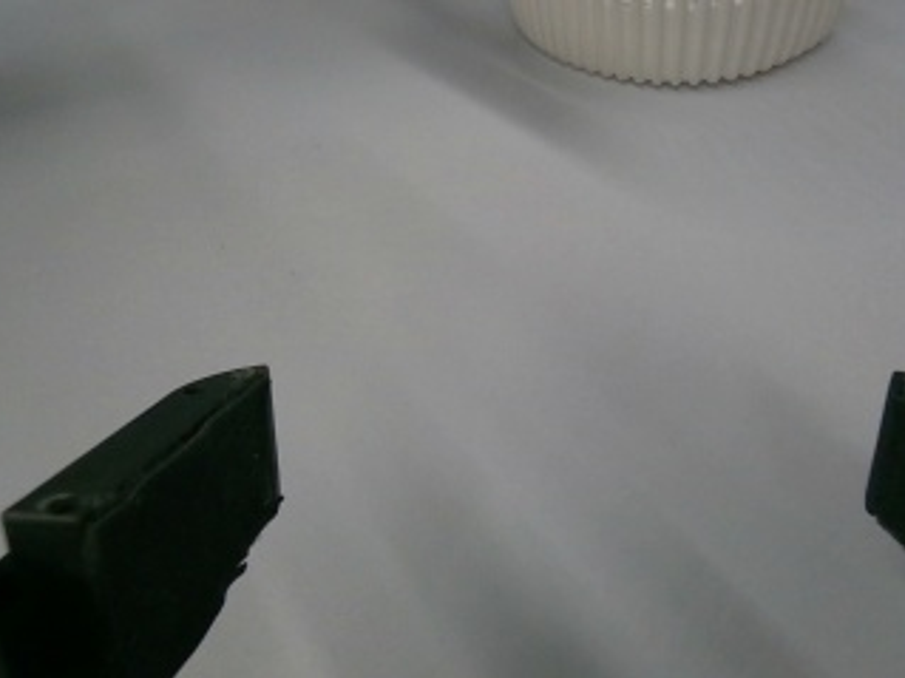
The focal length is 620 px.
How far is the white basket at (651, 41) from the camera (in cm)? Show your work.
True size ≈ 11.4 cm
Edge pixels: (531, 42), (818, 42)
Size in pixels = 818 − 531 = 287 px
Depth = focal length × true size ÷ size in pixels = 620 × 11.4 ÷ 287 = 24.6 cm
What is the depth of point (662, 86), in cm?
24.3
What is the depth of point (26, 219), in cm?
24.8
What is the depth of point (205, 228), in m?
0.227
